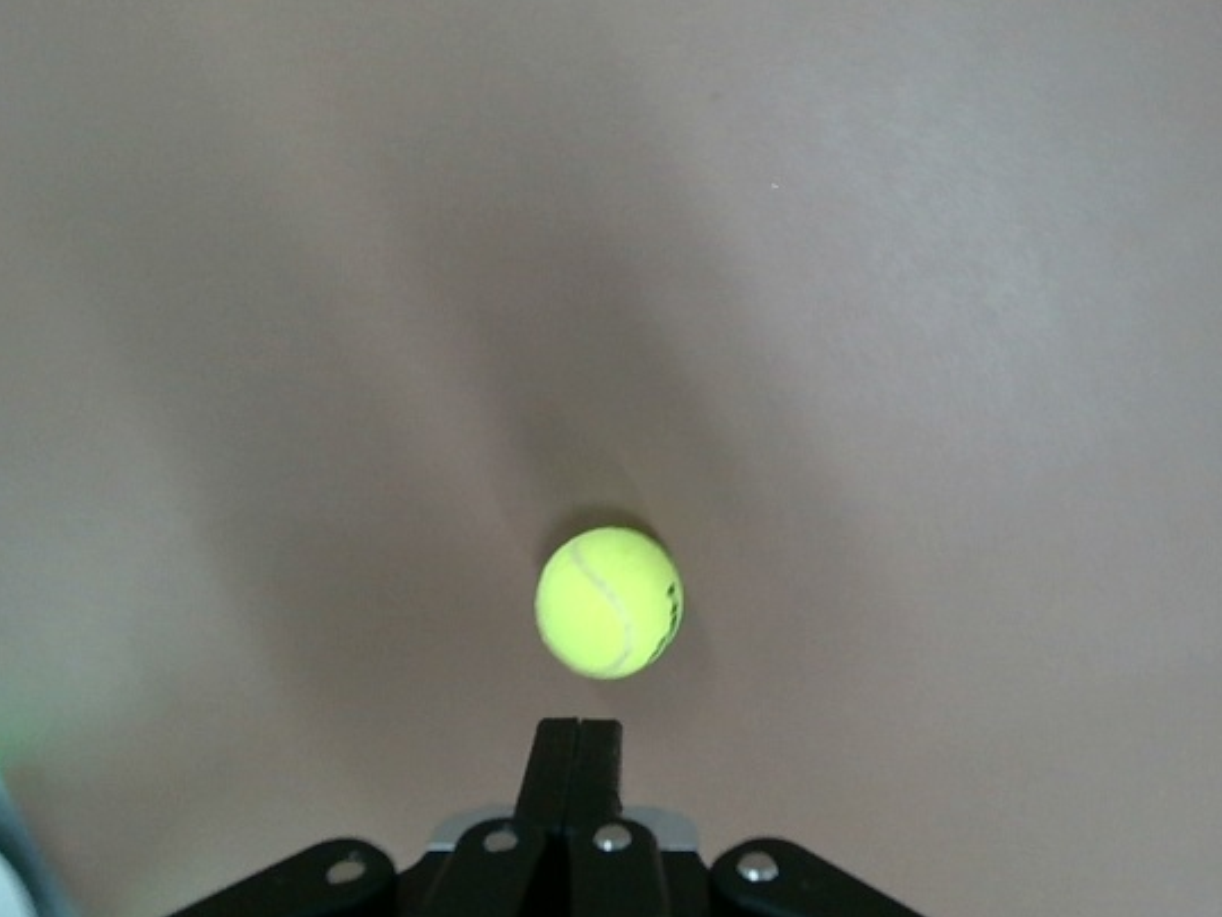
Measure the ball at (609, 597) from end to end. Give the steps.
Real size ~ 6.3 cm
Endpoints: (609, 528), (609, 678)
Apparent size = 678 - 528 = 150 px
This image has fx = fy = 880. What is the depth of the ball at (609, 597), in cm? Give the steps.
Distance = focal length * real size / apparent size = 880 * 6.3 / 150 = 37.0 cm
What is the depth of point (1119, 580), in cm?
38.8
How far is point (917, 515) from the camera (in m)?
0.397
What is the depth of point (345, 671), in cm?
47.1
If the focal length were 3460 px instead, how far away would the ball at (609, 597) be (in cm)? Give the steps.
Distance = focal length * real size / apparent size = 3460 * 6.3 / 150 = 145.3 cm
